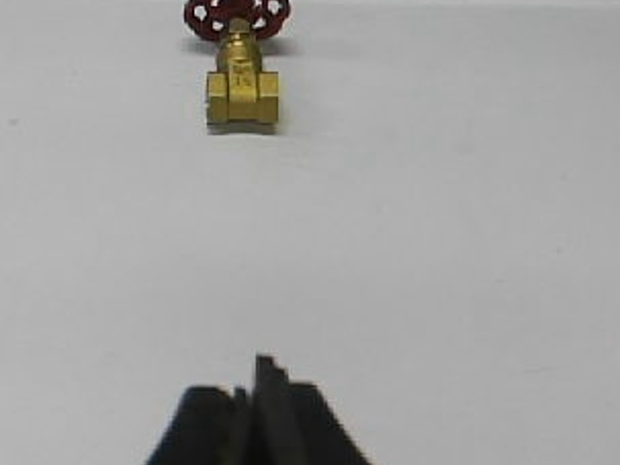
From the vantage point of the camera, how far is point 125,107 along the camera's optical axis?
476 millimetres

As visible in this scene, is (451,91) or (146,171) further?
(451,91)

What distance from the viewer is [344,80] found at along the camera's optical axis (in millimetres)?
505

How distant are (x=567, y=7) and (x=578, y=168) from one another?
0.127 meters

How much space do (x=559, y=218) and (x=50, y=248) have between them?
0.738 feet

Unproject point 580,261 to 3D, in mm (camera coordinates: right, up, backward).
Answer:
(116, -12, -442)

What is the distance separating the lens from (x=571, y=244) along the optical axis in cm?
44.8

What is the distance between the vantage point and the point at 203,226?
43.2 cm

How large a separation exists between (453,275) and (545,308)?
0.039 metres

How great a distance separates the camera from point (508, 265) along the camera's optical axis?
436mm

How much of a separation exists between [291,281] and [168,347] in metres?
0.060

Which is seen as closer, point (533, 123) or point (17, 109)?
point (17, 109)

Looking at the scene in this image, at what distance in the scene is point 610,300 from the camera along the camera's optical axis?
1.411 feet

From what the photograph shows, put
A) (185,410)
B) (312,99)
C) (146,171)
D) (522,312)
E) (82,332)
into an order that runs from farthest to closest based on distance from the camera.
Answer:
(312,99)
(146,171)
(522,312)
(82,332)
(185,410)

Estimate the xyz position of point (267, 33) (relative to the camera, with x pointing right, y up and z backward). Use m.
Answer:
(-0.022, 0.100, -0.504)

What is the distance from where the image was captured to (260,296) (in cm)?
41.1

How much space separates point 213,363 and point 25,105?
6.67 inches

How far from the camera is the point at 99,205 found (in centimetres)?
43.3

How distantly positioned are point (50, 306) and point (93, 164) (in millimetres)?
81

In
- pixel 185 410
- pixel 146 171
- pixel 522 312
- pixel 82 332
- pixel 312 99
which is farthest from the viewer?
pixel 312 99

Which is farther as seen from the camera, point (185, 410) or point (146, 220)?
point (146, 220)

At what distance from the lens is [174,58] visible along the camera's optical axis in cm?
50.3

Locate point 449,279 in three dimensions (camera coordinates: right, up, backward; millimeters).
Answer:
(58, -20, -427)
